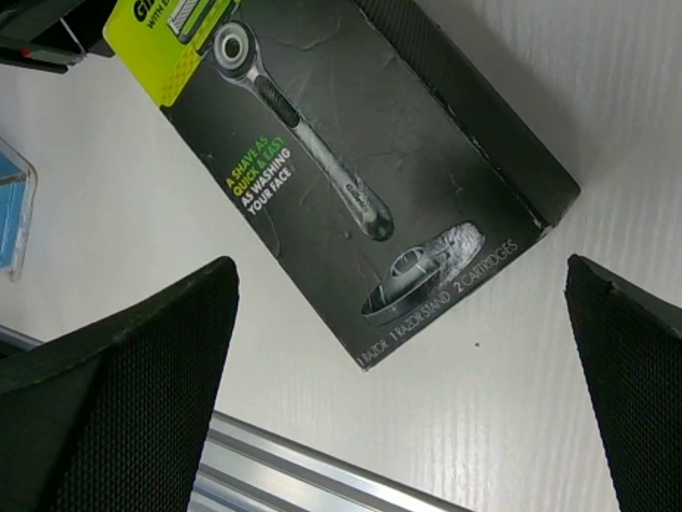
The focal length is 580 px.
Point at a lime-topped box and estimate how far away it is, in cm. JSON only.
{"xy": [387, 175], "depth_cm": 19.7}
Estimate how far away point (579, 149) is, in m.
0.219
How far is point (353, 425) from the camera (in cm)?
30.3
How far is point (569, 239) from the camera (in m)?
0.229
